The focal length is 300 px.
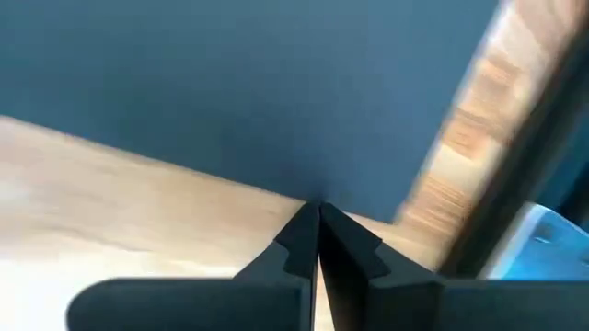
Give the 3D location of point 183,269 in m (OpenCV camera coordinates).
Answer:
(-0.037, 0.035, 0.100)

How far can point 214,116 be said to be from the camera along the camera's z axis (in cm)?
9.0

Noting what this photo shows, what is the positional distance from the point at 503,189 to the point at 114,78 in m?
0.157

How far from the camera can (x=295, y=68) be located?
0.094 m

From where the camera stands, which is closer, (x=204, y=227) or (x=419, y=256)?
(x=204, y=227)

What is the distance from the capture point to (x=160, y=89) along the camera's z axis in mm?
83

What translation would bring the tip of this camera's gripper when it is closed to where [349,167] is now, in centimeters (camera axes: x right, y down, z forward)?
(1.0, -1.8, 0.2)

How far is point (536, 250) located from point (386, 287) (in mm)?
122

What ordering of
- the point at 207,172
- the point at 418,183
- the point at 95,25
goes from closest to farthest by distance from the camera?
the point at 95,25
the point at 207,172
the point at 418,183

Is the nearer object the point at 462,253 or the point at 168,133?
the point at 168,133

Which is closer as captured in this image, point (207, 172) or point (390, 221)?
point (207, 172)

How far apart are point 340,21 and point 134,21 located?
0.060 metres

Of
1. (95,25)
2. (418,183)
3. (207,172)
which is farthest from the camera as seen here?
(418,183)

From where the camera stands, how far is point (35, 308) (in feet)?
0.289

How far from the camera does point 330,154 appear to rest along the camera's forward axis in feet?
0.352

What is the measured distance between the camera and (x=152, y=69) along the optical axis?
81mm

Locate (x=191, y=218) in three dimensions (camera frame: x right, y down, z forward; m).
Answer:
(-0.033, 0.017, 0.096)

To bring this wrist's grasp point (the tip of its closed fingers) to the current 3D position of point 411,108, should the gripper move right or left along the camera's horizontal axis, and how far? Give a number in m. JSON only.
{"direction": "right", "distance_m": 0.034}

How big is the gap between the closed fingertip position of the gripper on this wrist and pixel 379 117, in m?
0.042

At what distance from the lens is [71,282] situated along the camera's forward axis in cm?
8.9

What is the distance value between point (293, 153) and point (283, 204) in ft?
0.062

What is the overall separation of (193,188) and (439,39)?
10.1 centimetres

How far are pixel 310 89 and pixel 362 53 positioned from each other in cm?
2.2

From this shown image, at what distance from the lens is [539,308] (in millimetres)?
35

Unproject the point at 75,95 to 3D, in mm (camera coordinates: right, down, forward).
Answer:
(-57, -19, 77)

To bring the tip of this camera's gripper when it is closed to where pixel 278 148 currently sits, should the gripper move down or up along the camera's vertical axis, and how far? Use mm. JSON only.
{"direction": "up", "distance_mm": 25}

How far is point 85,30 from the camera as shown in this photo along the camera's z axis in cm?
7.4
